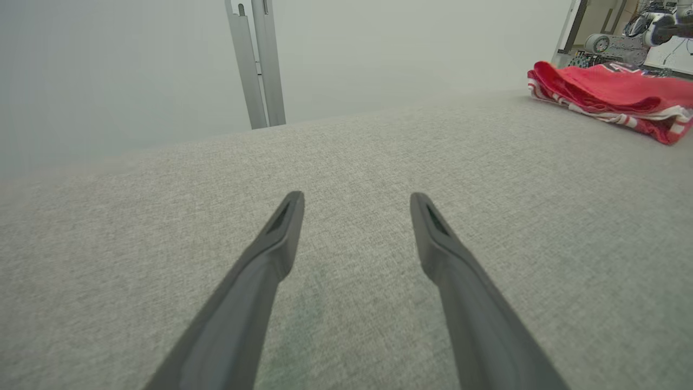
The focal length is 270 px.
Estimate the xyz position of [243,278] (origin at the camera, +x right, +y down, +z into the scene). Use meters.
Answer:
(-0.026, 0.024, 0.067)

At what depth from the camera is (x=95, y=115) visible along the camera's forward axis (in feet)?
1.487

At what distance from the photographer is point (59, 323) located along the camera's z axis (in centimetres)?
10.1

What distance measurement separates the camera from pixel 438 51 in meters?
0.695

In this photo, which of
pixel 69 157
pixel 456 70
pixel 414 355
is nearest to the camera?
pixel 414 355

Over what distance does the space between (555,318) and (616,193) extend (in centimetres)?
13.7

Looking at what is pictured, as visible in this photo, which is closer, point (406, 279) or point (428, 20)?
point (406, 279)

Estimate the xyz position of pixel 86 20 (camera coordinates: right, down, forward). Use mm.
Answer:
(-407, -258, 385)

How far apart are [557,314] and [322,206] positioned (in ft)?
0.414

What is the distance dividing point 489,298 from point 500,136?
239mm

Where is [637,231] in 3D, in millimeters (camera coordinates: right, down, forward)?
(177, 28, 151)

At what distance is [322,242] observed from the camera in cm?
13.9

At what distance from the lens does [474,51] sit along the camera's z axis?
0.745 meters

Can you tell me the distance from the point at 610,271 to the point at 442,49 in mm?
711

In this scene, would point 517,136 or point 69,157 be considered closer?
point 517,136

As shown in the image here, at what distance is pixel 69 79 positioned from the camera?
41.2 centimetres

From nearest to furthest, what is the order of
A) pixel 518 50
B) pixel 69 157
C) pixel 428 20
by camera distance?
pixel 69 157, pixel 428 20, pixel 518 50

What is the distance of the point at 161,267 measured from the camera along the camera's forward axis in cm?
12.6

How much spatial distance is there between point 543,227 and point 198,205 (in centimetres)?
21.0

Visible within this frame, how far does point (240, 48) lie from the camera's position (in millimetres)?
500

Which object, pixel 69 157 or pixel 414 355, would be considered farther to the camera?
pixel 69 157

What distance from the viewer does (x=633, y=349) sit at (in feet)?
0.321
